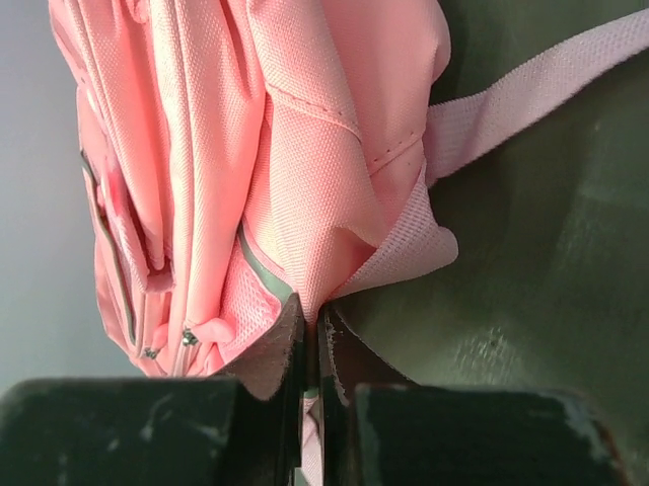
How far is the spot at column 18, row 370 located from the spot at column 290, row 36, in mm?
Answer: 559 millimetres
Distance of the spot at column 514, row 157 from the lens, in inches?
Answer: 4.9 inches
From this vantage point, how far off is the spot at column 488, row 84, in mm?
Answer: 127 millimetres
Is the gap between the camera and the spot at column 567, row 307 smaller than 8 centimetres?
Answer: No
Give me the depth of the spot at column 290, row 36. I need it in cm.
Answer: 10.9 centimetres
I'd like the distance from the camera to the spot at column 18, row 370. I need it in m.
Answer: 0.479 metres
